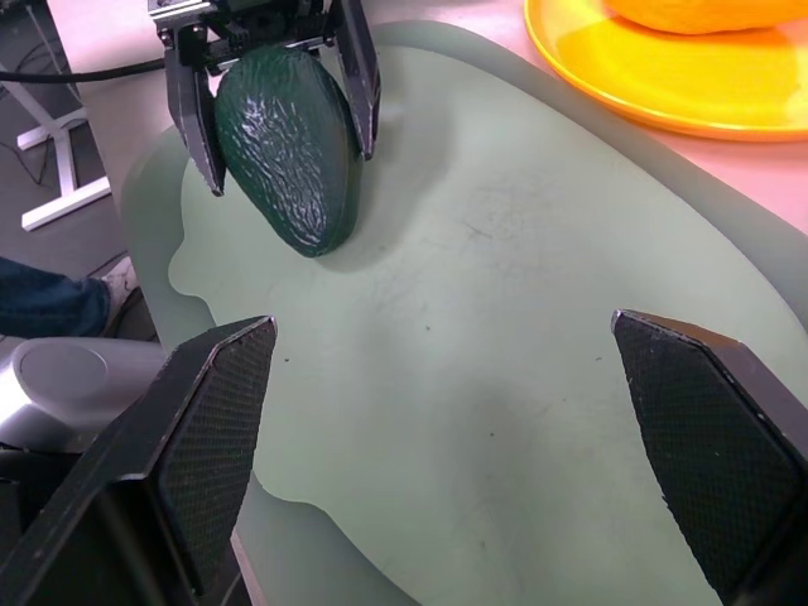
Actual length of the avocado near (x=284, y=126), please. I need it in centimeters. Estimated 8.4 cm.
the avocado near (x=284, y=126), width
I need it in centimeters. Roughly 5.2 cm.
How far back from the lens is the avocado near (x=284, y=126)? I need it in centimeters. The avocado near (x=284, y=126) sits about 18.6 cm away.
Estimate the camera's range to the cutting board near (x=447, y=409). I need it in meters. 0.165 m from the camera.
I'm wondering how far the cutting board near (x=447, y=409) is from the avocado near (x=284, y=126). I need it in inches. About 4.7 in, straight-line.
